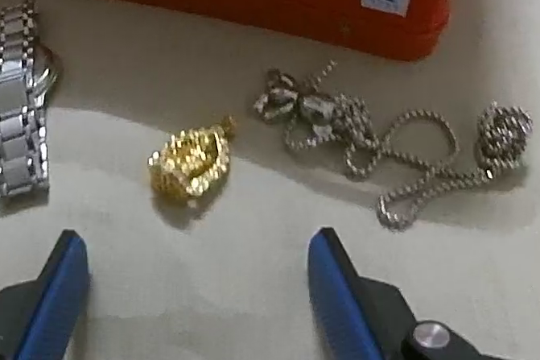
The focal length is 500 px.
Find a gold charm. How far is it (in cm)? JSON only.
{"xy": [194, 162], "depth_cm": 13.7}
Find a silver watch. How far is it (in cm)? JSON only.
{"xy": [19, 78], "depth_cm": 16.0}
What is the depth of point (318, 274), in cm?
10.9
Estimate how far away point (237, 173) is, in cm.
13.9
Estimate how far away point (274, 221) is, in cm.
13.0
